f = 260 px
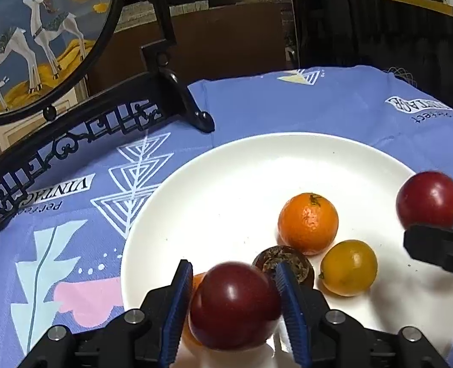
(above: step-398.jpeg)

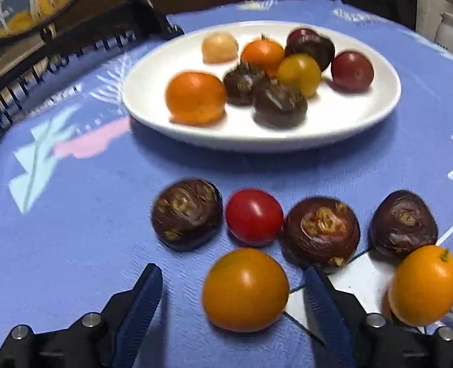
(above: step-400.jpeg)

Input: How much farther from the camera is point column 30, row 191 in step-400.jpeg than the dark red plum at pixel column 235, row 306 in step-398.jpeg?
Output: 11.3 centimetres
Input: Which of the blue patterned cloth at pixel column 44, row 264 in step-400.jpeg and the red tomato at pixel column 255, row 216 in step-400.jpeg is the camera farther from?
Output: The blue patterned cloth
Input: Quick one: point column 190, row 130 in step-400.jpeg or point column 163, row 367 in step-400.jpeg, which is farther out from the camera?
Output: Point column 190, row 130 in step-400.jpeg
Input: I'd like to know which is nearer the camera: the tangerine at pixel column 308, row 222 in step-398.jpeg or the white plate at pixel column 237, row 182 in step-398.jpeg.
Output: The tangerine
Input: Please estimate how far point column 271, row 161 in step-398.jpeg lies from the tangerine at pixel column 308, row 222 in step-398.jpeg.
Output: 10.4 centimetres
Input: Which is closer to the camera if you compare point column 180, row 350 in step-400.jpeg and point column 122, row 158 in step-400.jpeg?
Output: Point column 180, row 350 in step-400.jpeg
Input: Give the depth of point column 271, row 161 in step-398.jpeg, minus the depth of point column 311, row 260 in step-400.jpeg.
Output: 14.6 centimetres
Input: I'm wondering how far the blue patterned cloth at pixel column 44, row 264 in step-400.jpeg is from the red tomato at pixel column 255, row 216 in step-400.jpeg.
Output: 15.1 centimetres
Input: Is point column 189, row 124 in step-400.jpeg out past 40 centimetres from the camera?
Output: No
